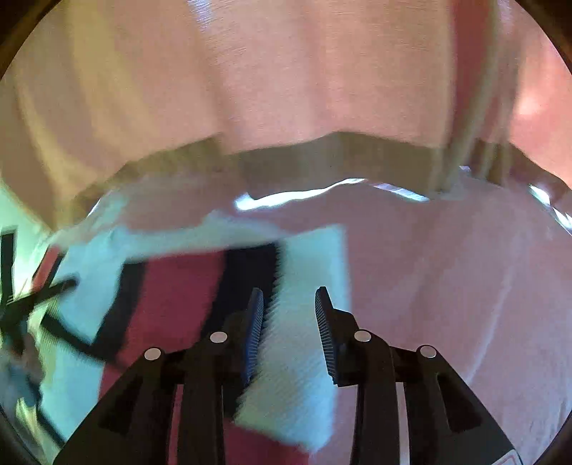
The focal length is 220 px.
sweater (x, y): x=300, y=322
